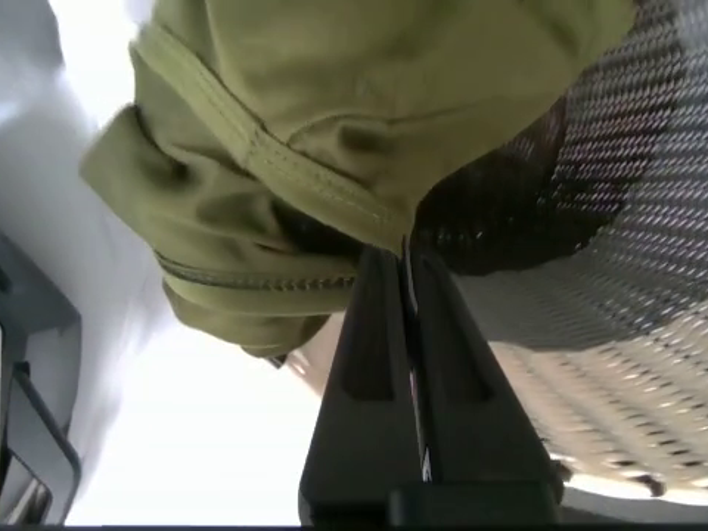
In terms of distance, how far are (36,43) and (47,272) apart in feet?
0.790

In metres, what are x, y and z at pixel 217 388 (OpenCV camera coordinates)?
(-0.174, 0.156, 0.603)

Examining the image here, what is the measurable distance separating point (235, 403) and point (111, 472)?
18.4cm

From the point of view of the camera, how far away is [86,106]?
0.471 meters

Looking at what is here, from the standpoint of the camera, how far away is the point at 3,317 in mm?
348

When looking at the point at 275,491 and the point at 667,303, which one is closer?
the point at 667,303

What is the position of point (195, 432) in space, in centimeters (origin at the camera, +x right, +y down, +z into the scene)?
(-20.6, 21.7, 61.5)

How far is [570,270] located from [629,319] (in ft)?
0.377

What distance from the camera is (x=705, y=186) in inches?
16.62

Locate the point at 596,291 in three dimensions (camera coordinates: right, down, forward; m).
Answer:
(0.215, 0.023, 0.417)

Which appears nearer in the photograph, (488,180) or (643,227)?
(643,227)

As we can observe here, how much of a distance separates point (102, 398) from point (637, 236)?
632 millimetres

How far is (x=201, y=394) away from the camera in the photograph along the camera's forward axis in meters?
0.602

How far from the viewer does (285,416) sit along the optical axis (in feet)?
2.099

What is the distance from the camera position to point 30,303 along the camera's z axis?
1.340 ft

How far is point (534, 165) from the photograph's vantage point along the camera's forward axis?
59.6 cm

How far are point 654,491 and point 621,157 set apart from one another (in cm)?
43.3

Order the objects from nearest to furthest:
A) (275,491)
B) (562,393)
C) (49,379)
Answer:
(562,393) < (49,379) < (275,491)

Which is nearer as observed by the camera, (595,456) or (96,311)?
(595,456)

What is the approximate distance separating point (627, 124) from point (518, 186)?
0.137 m

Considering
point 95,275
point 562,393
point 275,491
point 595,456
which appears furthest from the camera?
point 275,491

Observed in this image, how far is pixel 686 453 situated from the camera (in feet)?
0.721

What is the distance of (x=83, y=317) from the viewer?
0.558 meters
